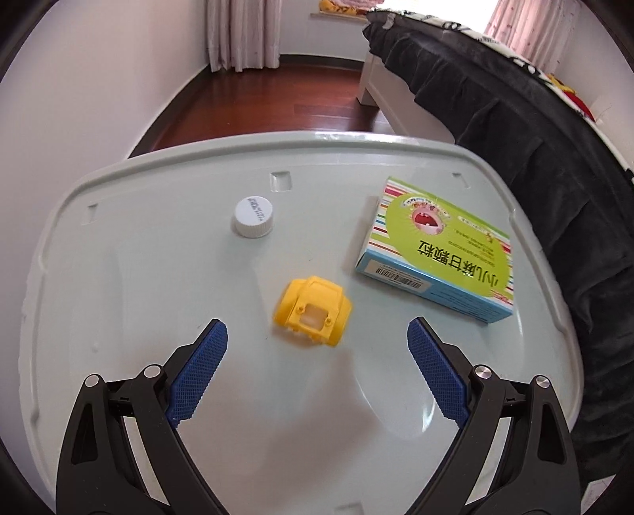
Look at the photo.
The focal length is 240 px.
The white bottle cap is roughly 0.03 meters across.
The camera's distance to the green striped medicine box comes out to 0.17 meters.
